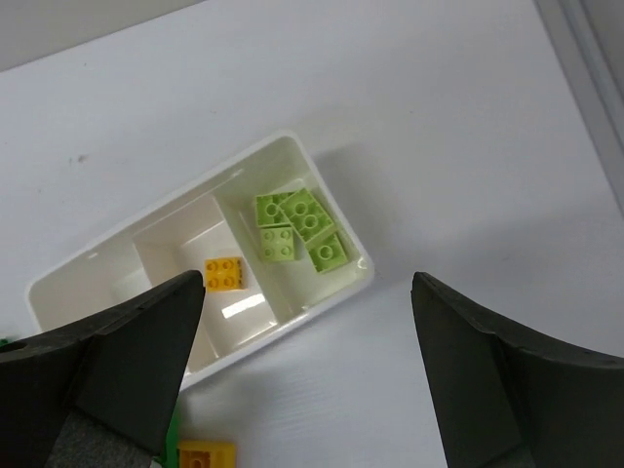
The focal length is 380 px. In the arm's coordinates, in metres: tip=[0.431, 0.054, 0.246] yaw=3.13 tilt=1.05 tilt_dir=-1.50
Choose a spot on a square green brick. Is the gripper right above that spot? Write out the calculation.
Square green brick: at (278, 239)
Where the gripper would land: (343, 288)
Gap right in the picture ≈ -0.070 m
Gap up in the picture ≈ 0.048 m
Picture right, in the arm's axes = (cos(yaw), sin(yaw)) = (cos(3.13), sin(3.13)) = (-1.000, 0.012)
Picture up, in the arm's axes = (-sin(yaw), cos(yaw)) = (-0.012, -1.000)
Move = gap right · picture right + gap up · picture up = -0.070 · (-1.000, 0.012) + 0.048 · (-0.012, -1.000) = (0.069, -0.049) m
New position = tip + move = (0.431, 0.054) + (0.069, -0.049) = (0.500, 0.005) m
Length of the move = √(0.069² + (-0.049)²) = 0.085 m
Lined up (within 0.02 m)? 0.085 ≥ 0.02, so no
